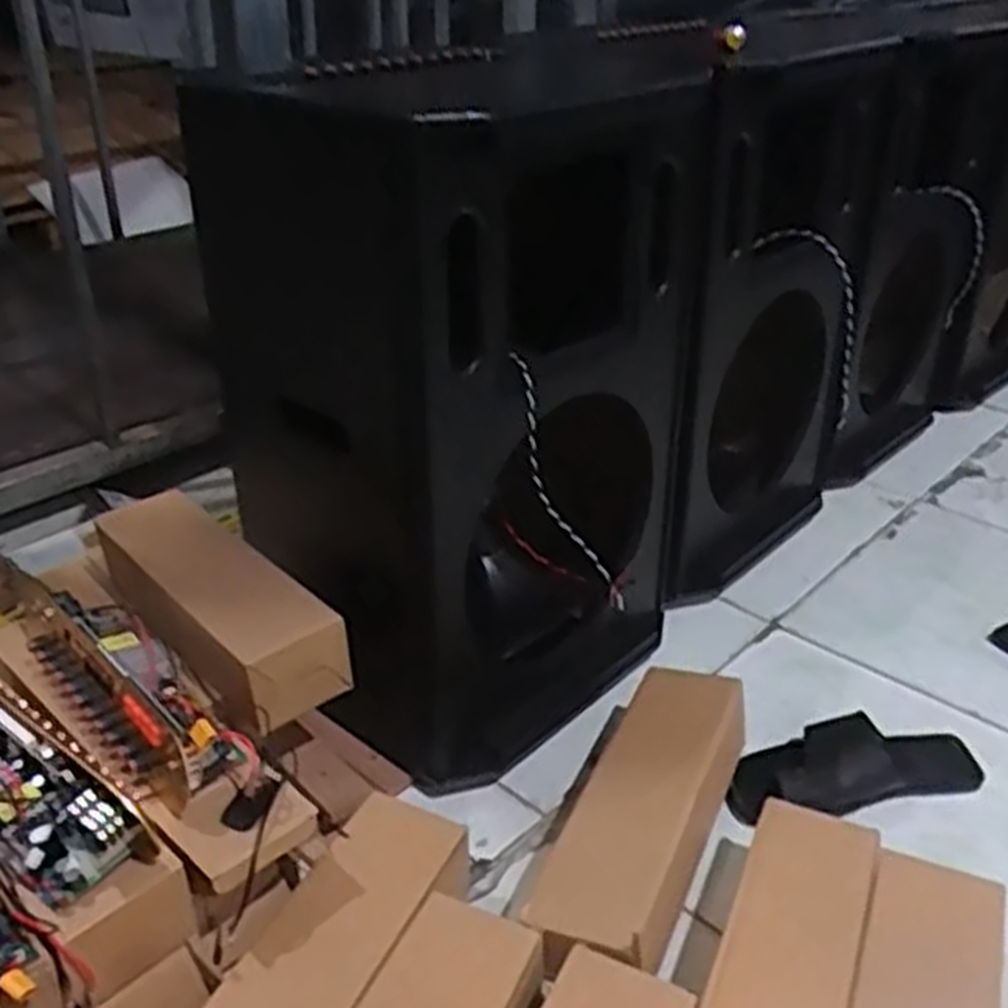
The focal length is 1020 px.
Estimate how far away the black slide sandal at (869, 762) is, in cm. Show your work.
Edge pixels: (725, 797), (971, 753)
Real size ≈ 23.3 cm
Apparent size = √((971 - 725)² + (797 - 753)²) = 250 px
Depth = focal length × real size / apparent size = 1020 × 23.3 / 250 = 95.1 cm
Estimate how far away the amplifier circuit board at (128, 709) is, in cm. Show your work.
Edge pixels: (27, 575), (240, 789)
Real size ≈ 24.7 cm
Apparent size = √((240 - 27)² + (789 - 575)²) = 302 px
Depth = focal length × real size / apparent size = 1020 × 24.7 / 302 = 83.4 cm
